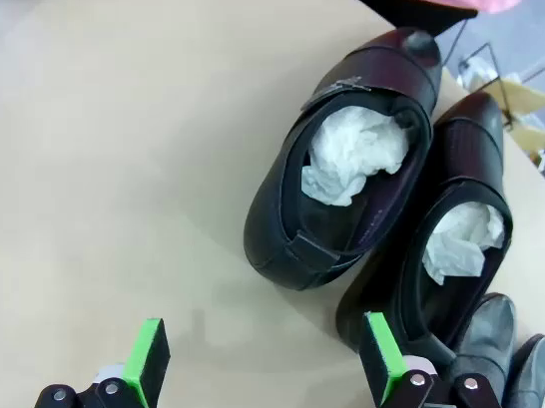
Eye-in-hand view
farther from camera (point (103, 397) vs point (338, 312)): point (338, 312)
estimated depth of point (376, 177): 24 cm
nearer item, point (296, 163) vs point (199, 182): point (296, 163)
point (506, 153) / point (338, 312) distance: 26 cm
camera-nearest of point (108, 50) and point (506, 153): point (108, 50)
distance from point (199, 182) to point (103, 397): 20 cm
